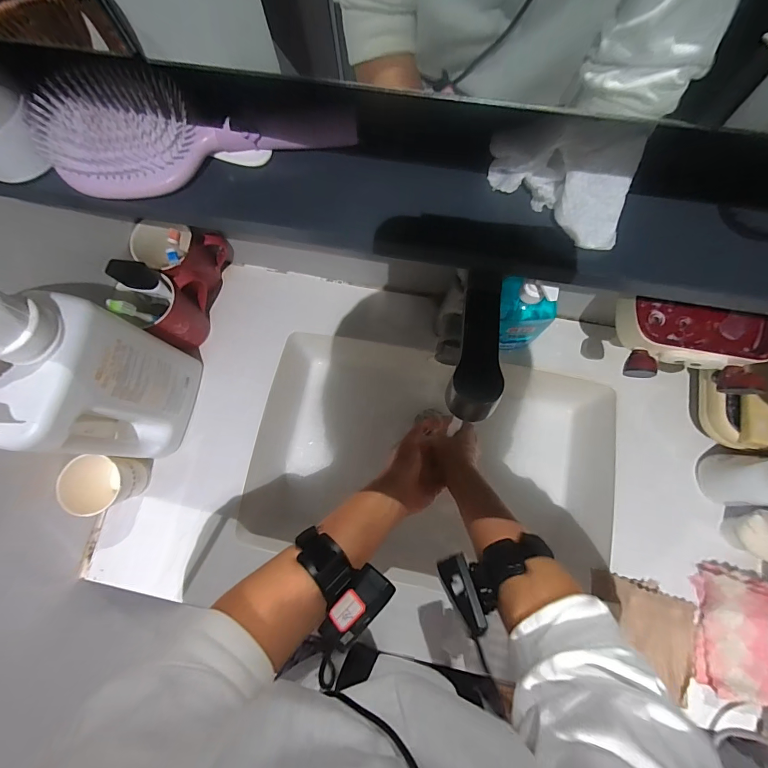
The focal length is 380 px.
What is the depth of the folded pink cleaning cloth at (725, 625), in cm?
47.7
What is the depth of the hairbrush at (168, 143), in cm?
27.2
